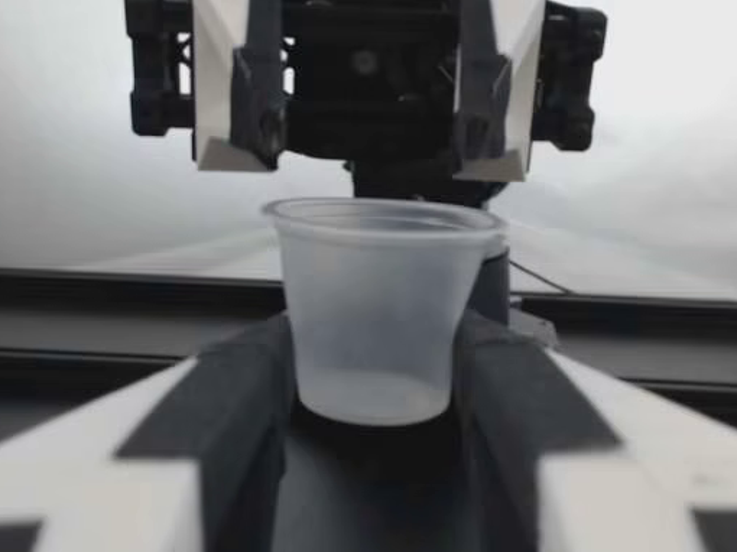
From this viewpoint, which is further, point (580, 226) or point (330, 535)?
point (580, 226)

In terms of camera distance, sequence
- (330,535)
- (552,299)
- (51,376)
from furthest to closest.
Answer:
(552,299)
(51,376)
(330,535)

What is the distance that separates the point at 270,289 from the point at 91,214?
229 mm

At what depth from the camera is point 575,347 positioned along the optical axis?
0.694 metres

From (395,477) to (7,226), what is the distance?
554 mm

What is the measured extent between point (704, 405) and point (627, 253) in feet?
0.983

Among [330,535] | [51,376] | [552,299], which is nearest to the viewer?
[330,535]

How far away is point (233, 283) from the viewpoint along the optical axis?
781 mm

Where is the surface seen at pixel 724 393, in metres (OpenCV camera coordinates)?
(0.229, 0.076, 0.587)

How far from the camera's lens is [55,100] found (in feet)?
2.795

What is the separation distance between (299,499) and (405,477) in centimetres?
6.0

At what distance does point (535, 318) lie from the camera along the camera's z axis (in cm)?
69.9

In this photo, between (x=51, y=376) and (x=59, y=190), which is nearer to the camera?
(x=51, y=376)

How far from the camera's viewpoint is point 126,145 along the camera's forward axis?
34.10 inches

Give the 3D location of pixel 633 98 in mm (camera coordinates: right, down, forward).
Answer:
(237, -158, 821)

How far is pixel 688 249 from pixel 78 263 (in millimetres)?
583

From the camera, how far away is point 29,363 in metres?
0.623

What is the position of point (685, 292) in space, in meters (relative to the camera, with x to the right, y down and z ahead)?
(0.299, 0.016, 0.864)

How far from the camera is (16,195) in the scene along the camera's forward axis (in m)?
0.882

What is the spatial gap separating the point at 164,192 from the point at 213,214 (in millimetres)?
50

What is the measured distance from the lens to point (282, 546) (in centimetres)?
43.7

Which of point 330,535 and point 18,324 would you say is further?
point 18,324

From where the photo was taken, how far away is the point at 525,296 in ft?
2.528
